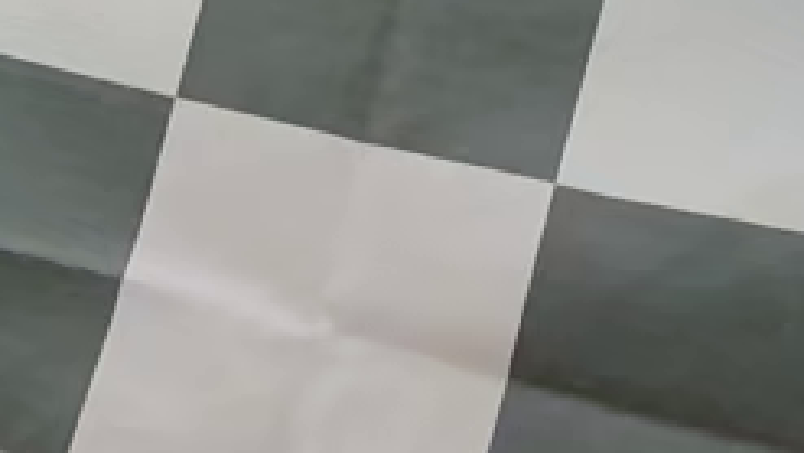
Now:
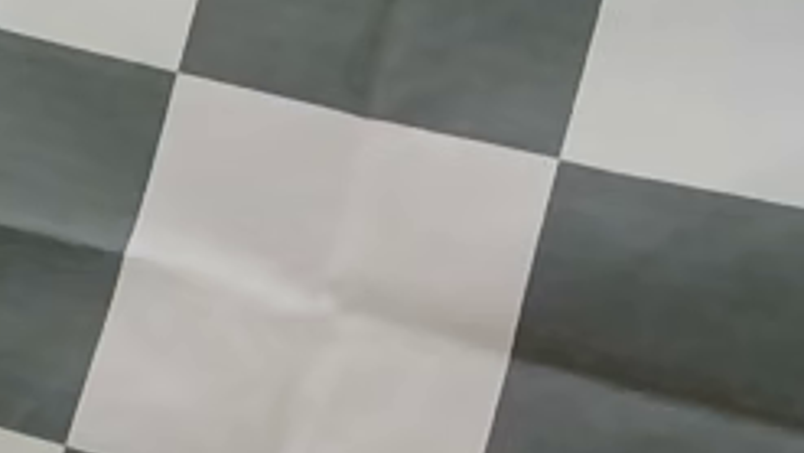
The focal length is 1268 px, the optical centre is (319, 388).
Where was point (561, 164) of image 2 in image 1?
[557, 188]
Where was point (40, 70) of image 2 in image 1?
[39, 94]
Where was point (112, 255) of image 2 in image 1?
[110, 279]
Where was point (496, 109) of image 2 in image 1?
[492, 134]
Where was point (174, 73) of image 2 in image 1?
[172, 98]
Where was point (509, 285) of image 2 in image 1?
[506, 308]
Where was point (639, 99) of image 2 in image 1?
[635, 123]
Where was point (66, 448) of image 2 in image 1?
out of view
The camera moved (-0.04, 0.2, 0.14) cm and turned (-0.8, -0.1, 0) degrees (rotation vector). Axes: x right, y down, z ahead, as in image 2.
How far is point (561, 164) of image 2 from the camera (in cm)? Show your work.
Same point in image 1: (557, 188)
Lens distortion: small
Corrected for the turn = (557, 188) rotated by (0.8, 0.1, 0) degrees = (560, 170)
Disparity in y = 170 - 164 = 6 px, too small to triangulate
Depth by eye ≈ 48.4 cm
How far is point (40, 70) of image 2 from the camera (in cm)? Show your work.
Same point in image 1: (39, 94)
Lens distortion: small
Corrected for the turn = (39, 94) rotated by (0.8, 0.1, 0) degrees = (40, 75)
Disparity in y = 75 - 70 = 5 px, too small to triangulate
Depth by eye ≈ 51.0 cm
